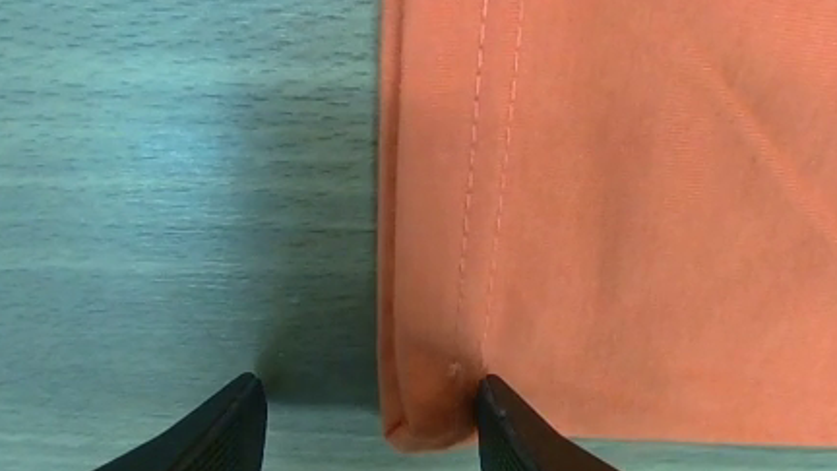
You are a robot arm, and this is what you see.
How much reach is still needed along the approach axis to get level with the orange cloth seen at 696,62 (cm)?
Only counting the approach direction, the orange cloth seen at 696,62 is forward of the fingertip plane by 2.4 cm.
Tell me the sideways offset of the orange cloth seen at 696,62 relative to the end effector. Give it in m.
The left/right displacement of the orange cloth seen at 696,62 relative to the tool tip is 0.054 m right.
